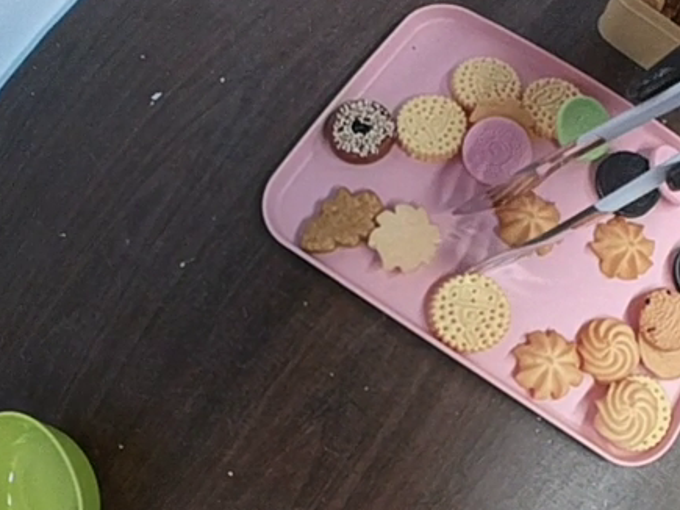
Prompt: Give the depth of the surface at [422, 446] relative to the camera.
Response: I'd say 29.7 centimetres.

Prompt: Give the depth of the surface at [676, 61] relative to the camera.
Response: I'd say 16.1 centimetres.

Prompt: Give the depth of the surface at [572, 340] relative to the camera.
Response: I'd say 29.8 centimetres.

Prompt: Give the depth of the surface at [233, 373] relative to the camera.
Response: I'd say 32.4 centimetres.

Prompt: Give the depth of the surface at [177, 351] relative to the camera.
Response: I'd say 33.3 centimetres.

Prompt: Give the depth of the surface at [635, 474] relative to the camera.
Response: I'd say 27.3 centimetres.

